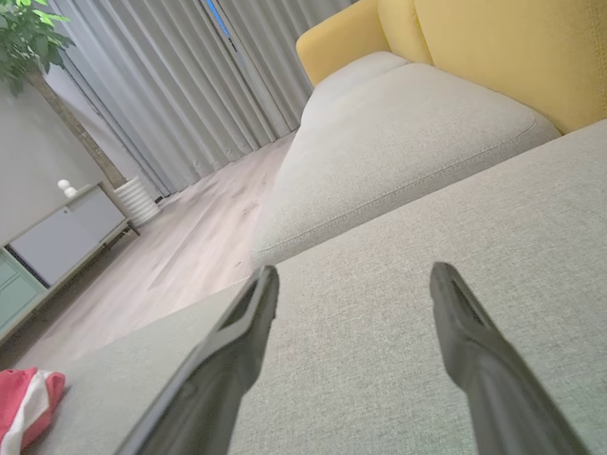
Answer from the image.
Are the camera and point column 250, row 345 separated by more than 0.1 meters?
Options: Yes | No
No
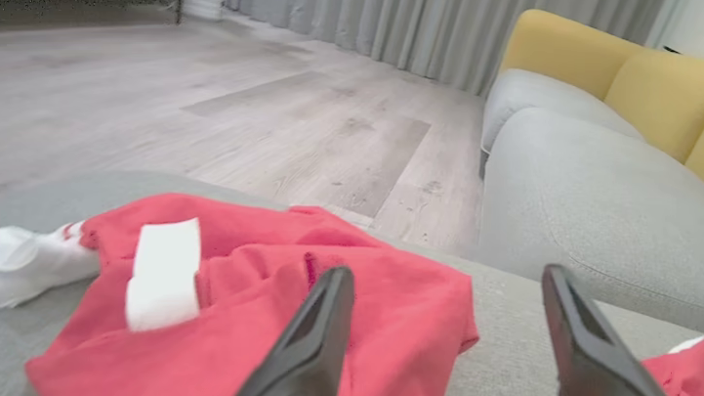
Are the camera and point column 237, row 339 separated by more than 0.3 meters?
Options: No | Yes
No
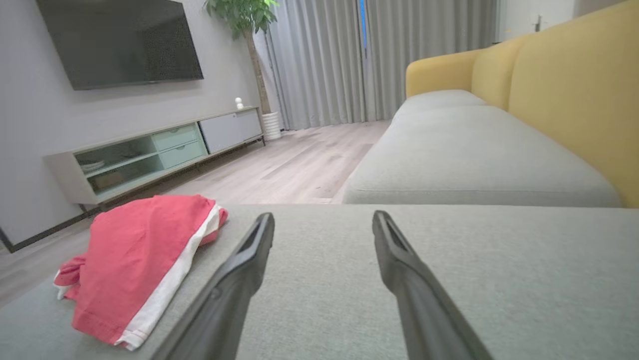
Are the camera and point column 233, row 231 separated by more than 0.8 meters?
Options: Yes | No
No
